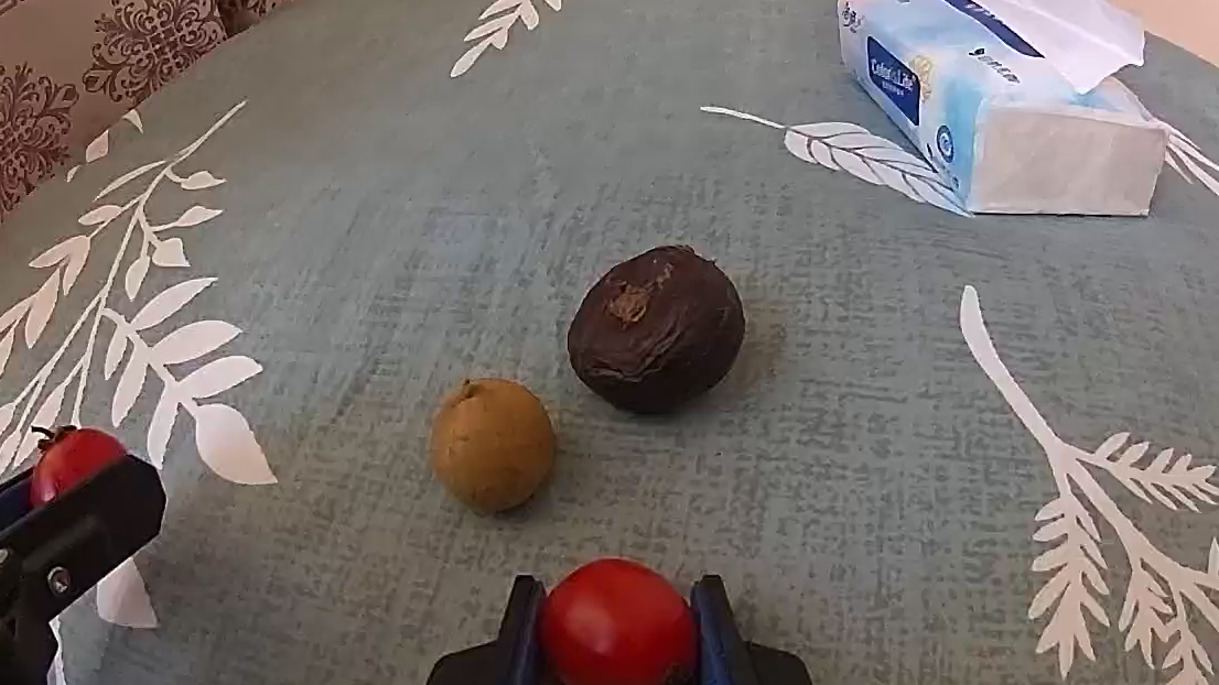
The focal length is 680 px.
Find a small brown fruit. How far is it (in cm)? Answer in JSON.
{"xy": [494, 445], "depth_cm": 13.3}
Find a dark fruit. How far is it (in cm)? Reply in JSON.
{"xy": [653, 336], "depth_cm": 14.5}
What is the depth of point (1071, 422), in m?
0.14
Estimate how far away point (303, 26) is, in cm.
36.4
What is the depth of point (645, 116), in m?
0.24
